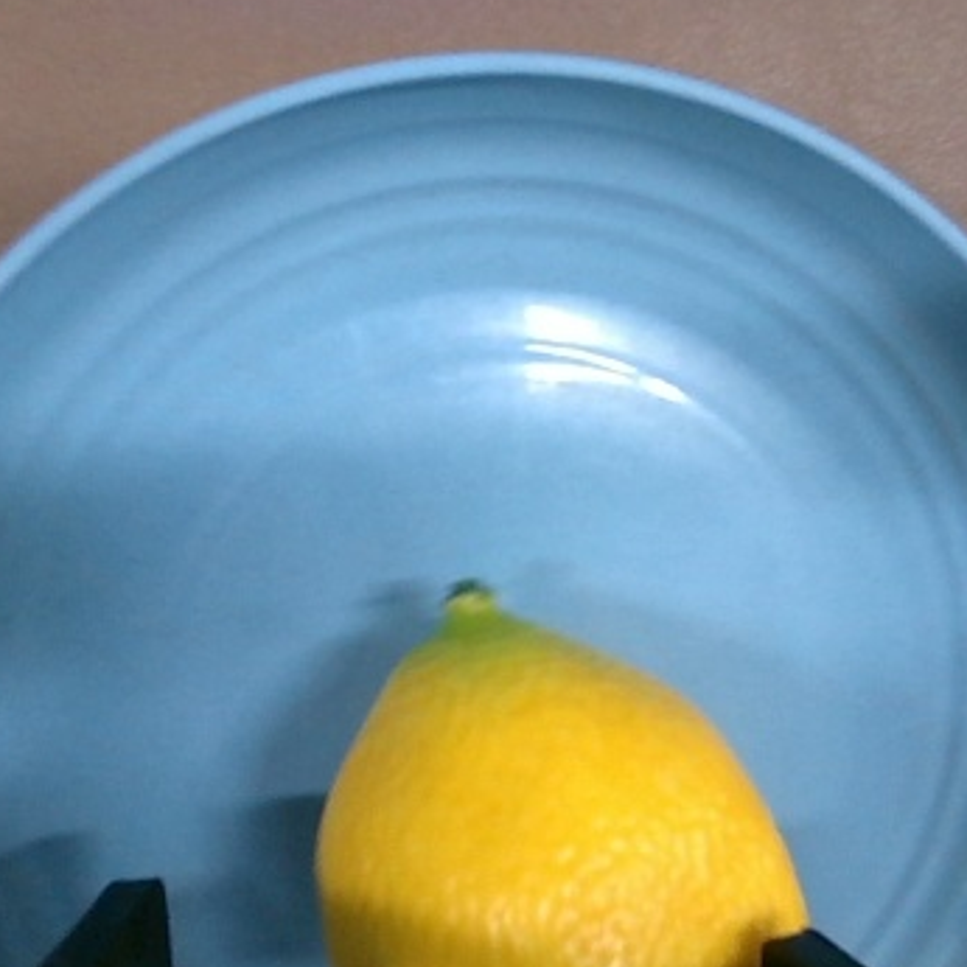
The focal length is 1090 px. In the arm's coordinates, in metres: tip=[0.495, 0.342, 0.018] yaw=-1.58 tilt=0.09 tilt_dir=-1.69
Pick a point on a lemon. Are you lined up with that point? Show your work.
Lemon: pixel (564, 901)
Going straight down, the gripper lands at: (482, 892)
Error right in the image: about 0.009 m
Error up in the image: about 0.016 m
Image right, in the arm's axes = (cos(yaw), sin(yaw)) = (cos(-1.58), sin(-1.58)) = (-0.009, -1.000)
Image up, in the arm's axes = (-sin(yaw), cos(yaw)) = (1.000, -0.009)
Move = error right * image right + error up * image up = 0.009 * (-0.009, -1.000) + 0.016 * (1.000, -0.009) = (0.016, -0.009) m
Target = tip + move = (0.495, 0.342) + (0.016, -0.009) = (0.511, 0.333) m
Length of the move = sqrt(0.016^2 + (-0.009)^2) = 0.018 m
Lined up (within 0.02 m)? 0.018 < 0.02, so yes
